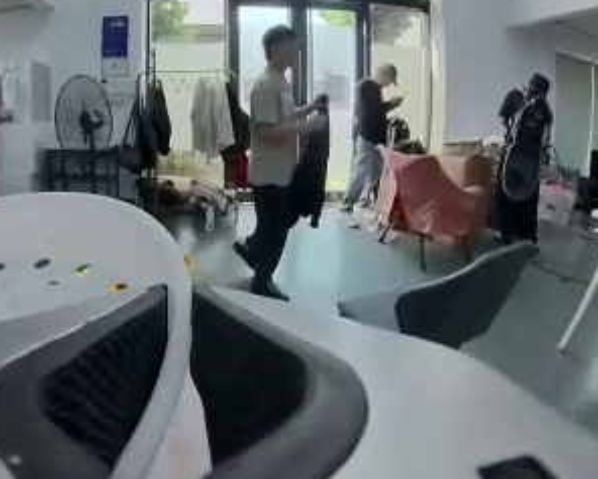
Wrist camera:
distance camera to pixel (188,245): 2.46 m.
pixel (287,292) range from camera: 2.10 m.
shallower of pixel (310,239) and pixel (279,110): Pixel (279,110).
lens-to-pixel (126,29) distance: 2.21 m.
pixel (279,110)–pixel (158,21) distance: 2.30 m.
pixel (158,21) observed depth: 2.45 m.
range to pixel (37,17): 1.79 m.
